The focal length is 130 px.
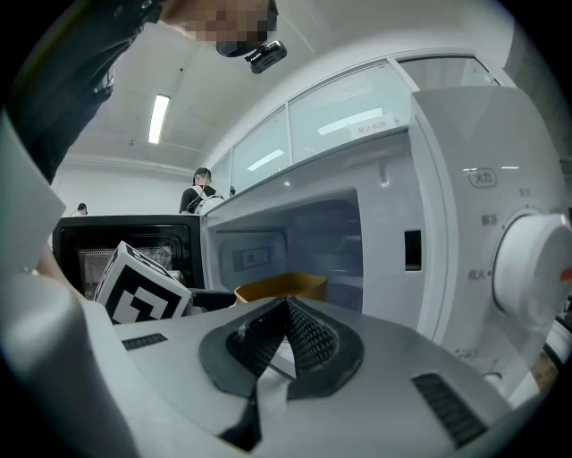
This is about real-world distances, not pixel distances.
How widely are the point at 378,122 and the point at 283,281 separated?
1.071 metres

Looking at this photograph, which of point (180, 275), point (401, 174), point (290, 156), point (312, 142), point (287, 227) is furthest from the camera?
point (290, 156)

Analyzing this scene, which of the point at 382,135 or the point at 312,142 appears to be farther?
the point at 312,142

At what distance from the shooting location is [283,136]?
3.770 feet

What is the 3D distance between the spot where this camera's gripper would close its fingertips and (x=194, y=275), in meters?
0.230

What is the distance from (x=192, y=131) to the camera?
2.350 metres

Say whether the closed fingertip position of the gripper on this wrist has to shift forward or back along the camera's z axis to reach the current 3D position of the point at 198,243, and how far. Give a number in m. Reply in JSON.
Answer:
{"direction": "forward", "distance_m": 0.142}

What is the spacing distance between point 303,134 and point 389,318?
4.209 ft

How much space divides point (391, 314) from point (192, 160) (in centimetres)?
439.1

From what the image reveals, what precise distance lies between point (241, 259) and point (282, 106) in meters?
1.629

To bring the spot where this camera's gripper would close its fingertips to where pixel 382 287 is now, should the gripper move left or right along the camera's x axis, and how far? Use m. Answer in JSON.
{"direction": "right", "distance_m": 0.067}

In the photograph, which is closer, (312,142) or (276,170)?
(312,142)

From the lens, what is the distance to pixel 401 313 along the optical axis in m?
0.060

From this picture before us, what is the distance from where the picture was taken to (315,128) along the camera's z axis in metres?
0.932

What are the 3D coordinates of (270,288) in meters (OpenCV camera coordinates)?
(-0.033, 0.121, 0.264)

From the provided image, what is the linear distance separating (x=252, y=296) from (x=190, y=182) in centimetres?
410.5

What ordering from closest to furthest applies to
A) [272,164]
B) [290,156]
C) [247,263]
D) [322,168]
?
[322,168] < [247,263] < [290,156] < [272,164]

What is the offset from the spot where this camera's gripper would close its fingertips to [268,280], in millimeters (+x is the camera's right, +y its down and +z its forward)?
(-29, 50, 159)

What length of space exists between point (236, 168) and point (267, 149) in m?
0.622

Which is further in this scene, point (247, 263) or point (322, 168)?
point (247, 263)

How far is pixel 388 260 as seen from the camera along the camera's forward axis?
68 millimetres

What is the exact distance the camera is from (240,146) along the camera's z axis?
1.643 m

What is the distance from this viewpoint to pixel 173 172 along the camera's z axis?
2584mm

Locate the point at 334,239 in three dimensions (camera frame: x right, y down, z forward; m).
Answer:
(0.130, 0.025, 0.350)

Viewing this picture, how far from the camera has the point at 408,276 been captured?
0.059 m

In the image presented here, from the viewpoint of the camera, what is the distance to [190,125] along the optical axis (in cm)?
219.8

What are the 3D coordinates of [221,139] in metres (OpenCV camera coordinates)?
(-1.217, -1.683, 2.111)
